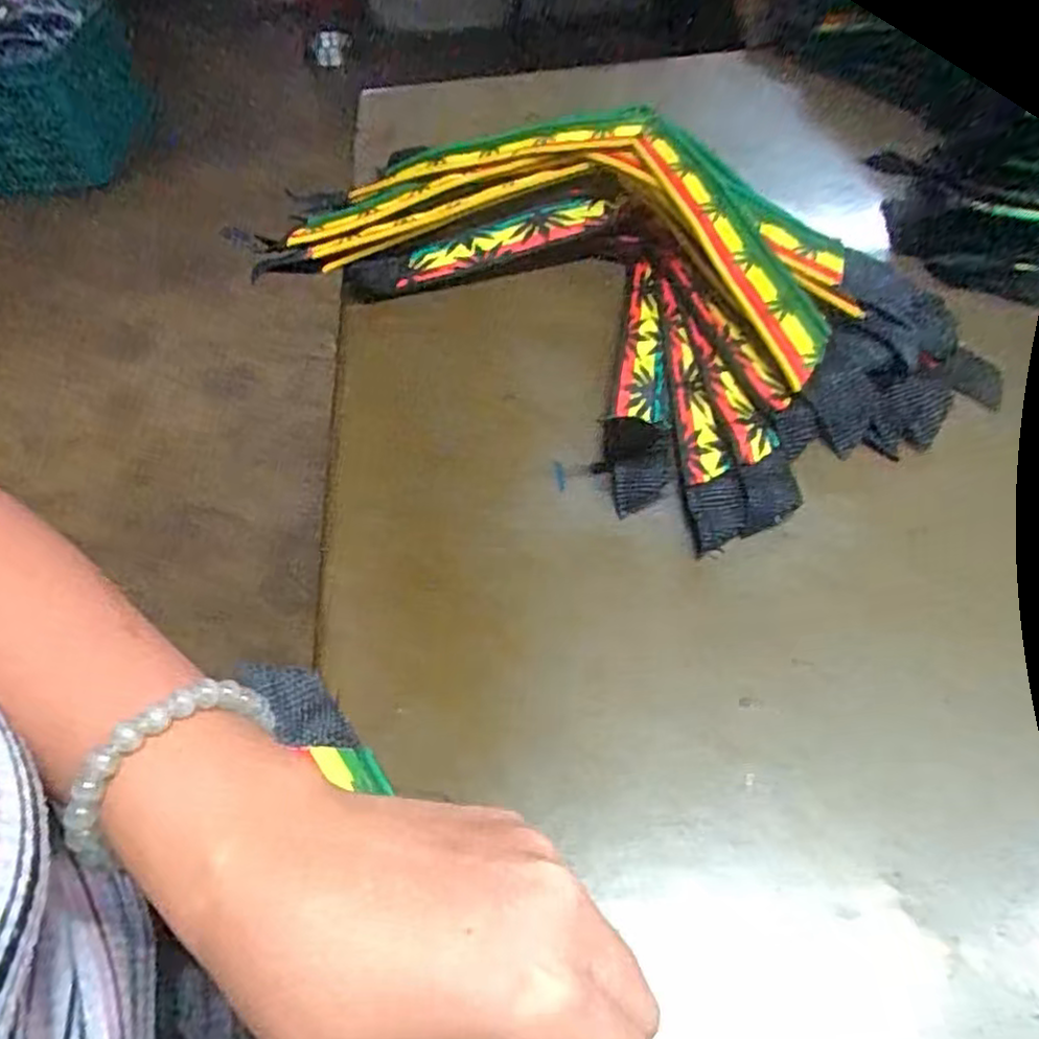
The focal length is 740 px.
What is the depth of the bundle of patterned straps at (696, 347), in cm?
37.7
